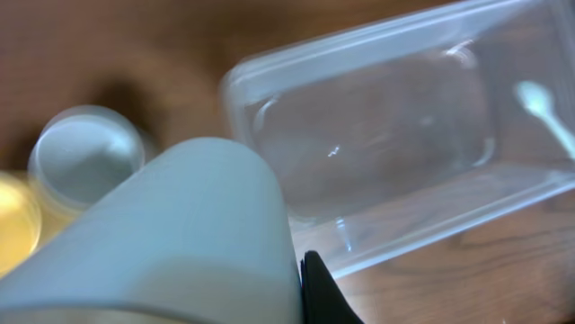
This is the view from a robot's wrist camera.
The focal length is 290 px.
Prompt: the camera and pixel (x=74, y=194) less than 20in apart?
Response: yes

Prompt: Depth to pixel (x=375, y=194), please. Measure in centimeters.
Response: 34.7cm

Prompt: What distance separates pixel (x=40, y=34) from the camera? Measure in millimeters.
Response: 285mm

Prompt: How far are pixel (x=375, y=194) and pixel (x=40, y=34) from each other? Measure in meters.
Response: 0.389m

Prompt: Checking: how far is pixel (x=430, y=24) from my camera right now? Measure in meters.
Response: 0.346m

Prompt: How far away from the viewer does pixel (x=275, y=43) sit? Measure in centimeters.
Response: 32.0cm

